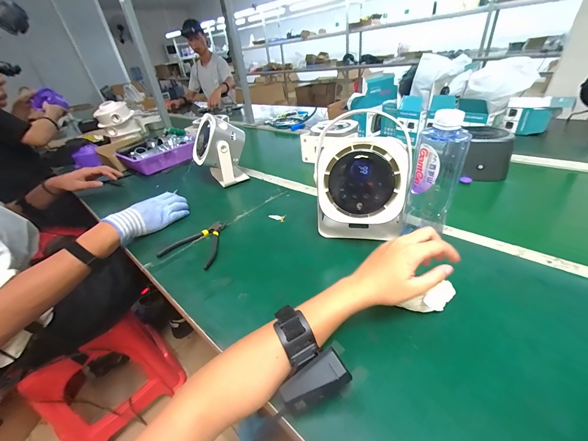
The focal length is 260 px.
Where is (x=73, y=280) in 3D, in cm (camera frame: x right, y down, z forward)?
(-40.3, 10.9, 46.8)

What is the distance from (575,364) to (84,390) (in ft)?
5.543

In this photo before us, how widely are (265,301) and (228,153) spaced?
0.463 metres

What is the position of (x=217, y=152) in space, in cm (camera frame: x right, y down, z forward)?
(-20.8, -18.4, 69.6)

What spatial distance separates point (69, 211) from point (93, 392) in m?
0.931

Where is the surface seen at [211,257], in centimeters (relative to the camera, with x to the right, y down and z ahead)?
(-15.7, 7.1, 48.9)

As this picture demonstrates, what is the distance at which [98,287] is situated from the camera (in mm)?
653

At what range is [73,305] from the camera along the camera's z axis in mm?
633

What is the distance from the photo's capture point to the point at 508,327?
331 millimetres

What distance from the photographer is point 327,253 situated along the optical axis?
48.5 cm

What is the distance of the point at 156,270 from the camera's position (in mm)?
487

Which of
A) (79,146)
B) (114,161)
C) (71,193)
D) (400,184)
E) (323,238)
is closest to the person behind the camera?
(400,184)

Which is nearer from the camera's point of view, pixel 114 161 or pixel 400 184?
pixel 400 184

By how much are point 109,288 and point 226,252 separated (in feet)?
1.365

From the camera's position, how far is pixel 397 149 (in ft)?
1.313

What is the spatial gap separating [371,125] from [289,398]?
95.6cm

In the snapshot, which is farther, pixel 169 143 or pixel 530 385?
pixel 169 143

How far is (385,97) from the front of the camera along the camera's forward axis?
3.163ft

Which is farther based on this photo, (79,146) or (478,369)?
(79,146)

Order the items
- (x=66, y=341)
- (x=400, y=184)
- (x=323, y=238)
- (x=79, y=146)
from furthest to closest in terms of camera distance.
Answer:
(x=79, y=146), (x=66, y=341), (x=323, y=238), (x=400, y=184)

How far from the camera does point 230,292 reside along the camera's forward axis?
414mm

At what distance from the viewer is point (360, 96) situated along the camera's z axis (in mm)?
929

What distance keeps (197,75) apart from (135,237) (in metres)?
2.178
